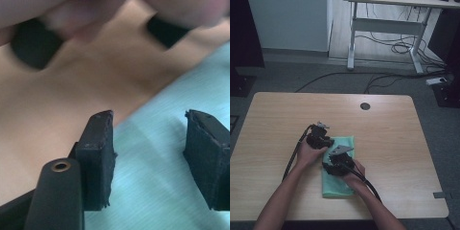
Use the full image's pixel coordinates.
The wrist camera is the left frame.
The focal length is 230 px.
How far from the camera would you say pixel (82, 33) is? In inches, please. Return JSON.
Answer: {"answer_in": 3.9}
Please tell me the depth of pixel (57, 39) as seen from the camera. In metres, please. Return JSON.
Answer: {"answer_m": 0.108}
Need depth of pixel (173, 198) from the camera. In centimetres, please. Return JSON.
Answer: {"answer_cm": 9.3}
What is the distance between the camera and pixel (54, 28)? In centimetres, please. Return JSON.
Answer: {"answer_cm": 10.2}
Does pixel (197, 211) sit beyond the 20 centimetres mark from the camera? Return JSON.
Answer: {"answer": false}
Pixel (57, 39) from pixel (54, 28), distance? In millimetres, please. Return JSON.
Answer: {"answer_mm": 7}
